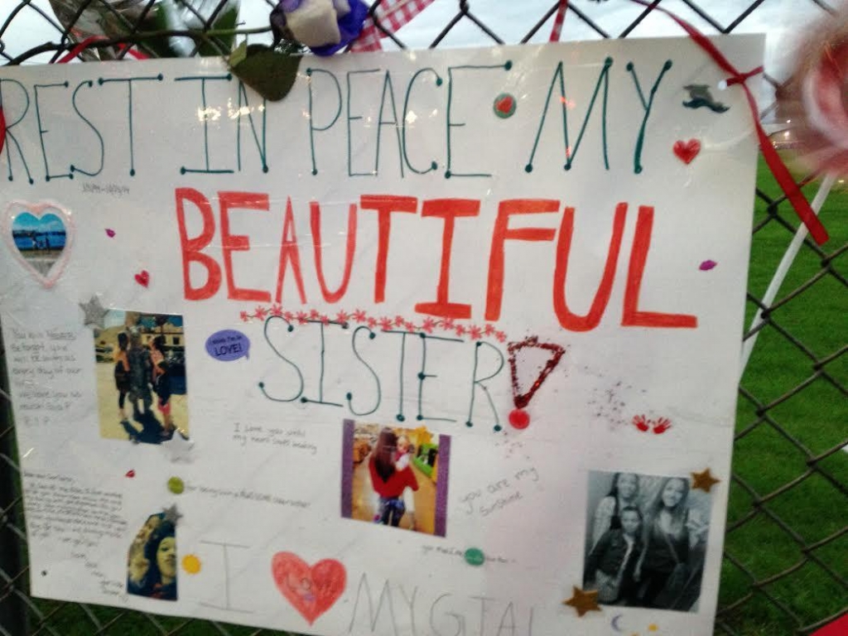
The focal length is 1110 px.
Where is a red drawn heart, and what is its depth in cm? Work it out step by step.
Pixel: (309, 583)
Edges: (271, 566), (339, 596)
Apparent span = sqrt((339 - 271)**2 + (596 - 566)**2) = 74 px
Physical span ~ 7.3 cm
Depth = focal length * physical span / apparent span = 1110 * 7.3 / 74 = 109.5 cm
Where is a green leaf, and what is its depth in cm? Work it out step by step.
Pixel: (266, 70)
Edges: (230, 57), (294, 80)
Apparent span = sqrt((294 - 230)**2 + (80 - 57)**2) = 68 px
Physical span ~ 6.3 cm
Depth = focal length * physical span / apparent span = 1110 * 6.3 / 68 = 102.8 cm
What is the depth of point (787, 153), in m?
0.915
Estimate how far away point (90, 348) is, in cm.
113.2
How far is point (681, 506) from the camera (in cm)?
98.1
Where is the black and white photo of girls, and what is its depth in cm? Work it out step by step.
Pixel: (644, 540)
Edges: (631, 472), (660, 608)
Apparent span = sqrt((660 - 631)**2 + (608 - 472)**2) = 139 px
Physical span ~ 12.5 cm
Depth = focal length * physical span / apparent span = 1110 * 12.5 / 139 = 99.8 cm
